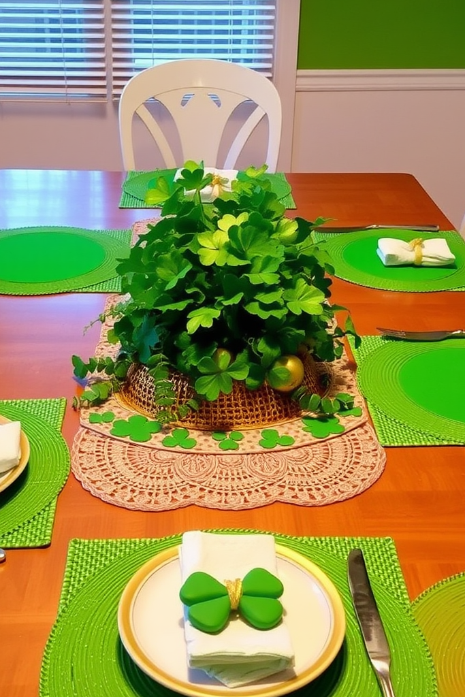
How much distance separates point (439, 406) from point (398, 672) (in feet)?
1.61

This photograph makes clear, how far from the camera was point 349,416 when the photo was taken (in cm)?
114

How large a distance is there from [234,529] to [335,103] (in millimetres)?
2498

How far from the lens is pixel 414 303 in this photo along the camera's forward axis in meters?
1.49

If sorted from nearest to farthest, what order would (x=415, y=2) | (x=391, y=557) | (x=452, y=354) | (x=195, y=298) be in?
(x=391, y=557), (x=195, y=298), (x=452, y=354), (x=415, y=2)

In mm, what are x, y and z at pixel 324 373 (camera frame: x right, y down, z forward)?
(129, 35, 1197)

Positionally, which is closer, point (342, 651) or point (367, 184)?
point (342, 651)

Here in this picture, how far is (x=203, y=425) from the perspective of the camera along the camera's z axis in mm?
1106

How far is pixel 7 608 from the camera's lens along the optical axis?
82cm

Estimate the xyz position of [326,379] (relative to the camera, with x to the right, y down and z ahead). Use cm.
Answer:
(13, 4, 119)

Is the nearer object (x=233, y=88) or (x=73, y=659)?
(x=73, y=659)

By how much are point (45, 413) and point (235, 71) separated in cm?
150

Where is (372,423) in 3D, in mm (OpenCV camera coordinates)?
(185, 99, 1127)

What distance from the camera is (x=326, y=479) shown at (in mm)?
1013

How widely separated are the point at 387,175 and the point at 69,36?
1467mm

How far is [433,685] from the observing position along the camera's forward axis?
73cm

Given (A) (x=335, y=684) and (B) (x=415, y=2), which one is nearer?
(A) (x=335, y=684)

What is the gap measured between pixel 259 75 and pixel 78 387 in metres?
1.41

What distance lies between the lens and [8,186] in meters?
2.02

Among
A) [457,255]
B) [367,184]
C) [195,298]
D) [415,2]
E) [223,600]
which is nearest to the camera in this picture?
[223,600]

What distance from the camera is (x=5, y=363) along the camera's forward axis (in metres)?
1.26

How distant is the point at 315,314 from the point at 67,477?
1.21 ft

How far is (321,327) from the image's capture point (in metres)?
1.16
